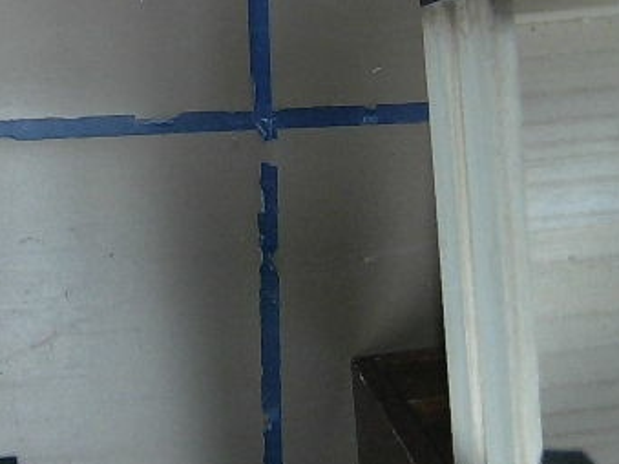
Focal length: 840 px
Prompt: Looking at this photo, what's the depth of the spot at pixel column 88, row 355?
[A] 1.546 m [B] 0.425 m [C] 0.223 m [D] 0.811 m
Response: B

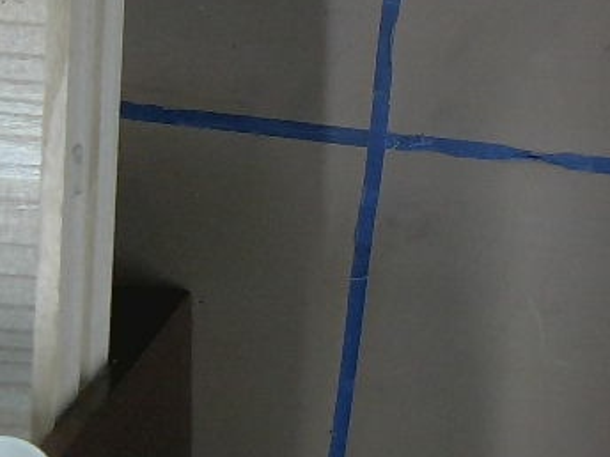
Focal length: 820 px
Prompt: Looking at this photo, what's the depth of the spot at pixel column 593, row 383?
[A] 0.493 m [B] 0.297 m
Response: A

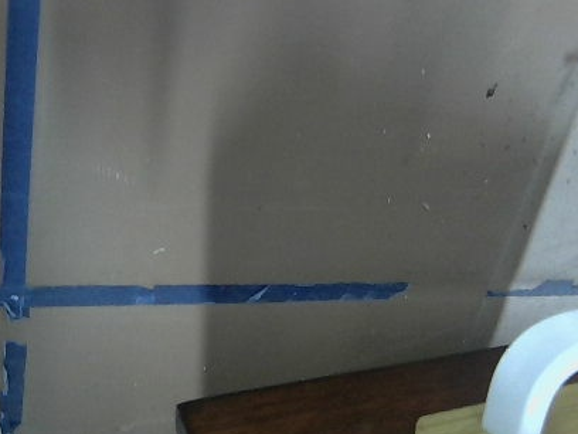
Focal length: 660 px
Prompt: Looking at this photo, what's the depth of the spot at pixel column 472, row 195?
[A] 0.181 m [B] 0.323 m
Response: B

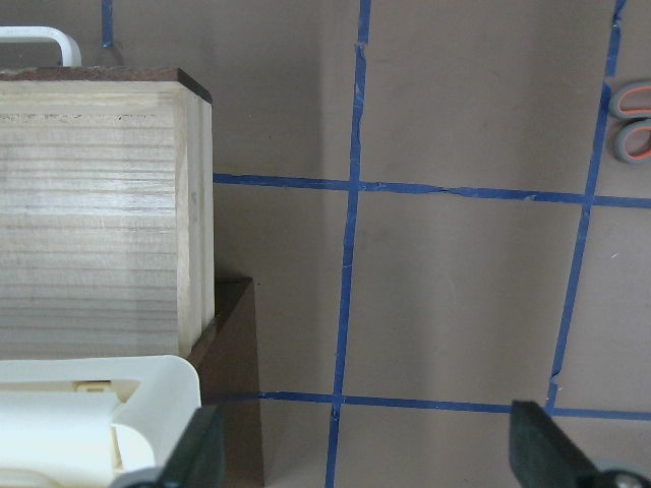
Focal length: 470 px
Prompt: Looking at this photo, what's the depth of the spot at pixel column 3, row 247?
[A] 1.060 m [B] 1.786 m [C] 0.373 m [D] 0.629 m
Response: C

